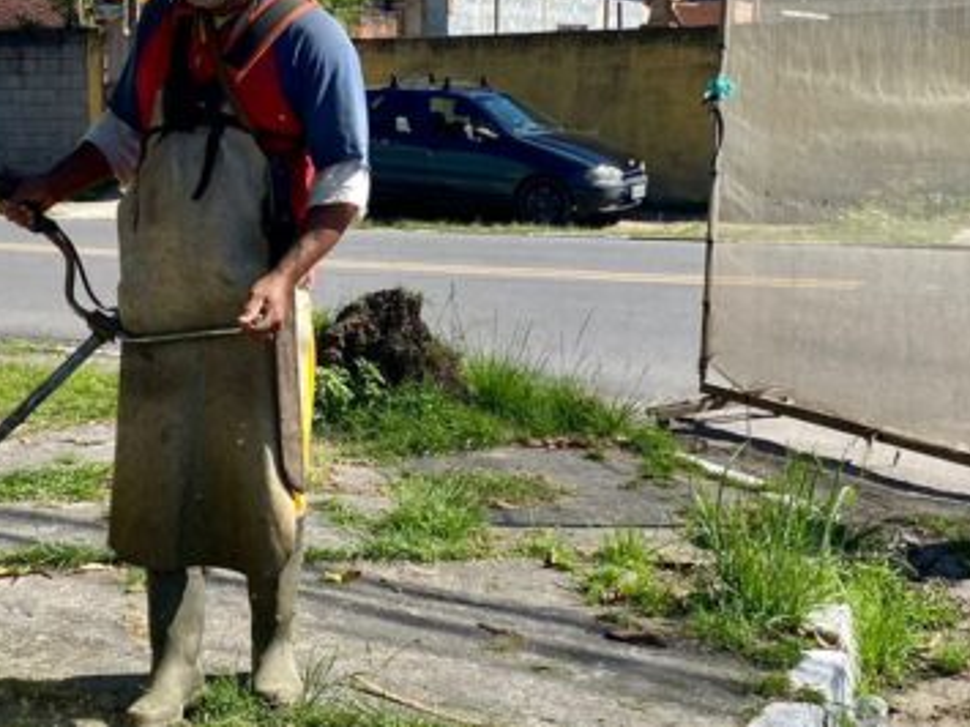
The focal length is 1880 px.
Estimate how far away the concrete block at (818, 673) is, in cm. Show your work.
Edge pixels: (787, 676), (856, 676)
Physical span ≈ 16.4 cm
Span in pixels = 856 - 787 = 69 px
Distance = focal length · physical span / span in pixels = 1880 · 16.4 / 69 = 446.8 cm
